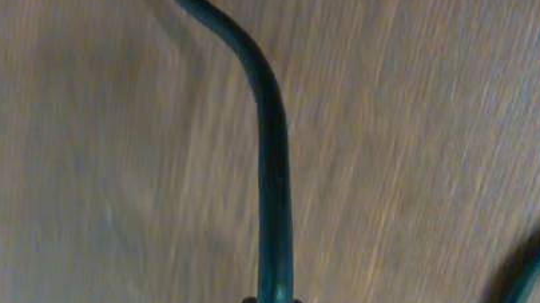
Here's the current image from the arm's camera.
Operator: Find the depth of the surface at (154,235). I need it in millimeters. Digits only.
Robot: 157
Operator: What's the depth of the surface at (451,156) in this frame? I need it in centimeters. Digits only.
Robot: 12.2
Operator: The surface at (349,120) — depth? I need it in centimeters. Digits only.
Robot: 13.1
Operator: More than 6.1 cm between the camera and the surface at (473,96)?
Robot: yes
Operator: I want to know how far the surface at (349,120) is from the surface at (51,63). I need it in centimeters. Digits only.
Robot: 11.6
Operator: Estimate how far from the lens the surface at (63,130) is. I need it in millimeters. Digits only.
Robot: 168
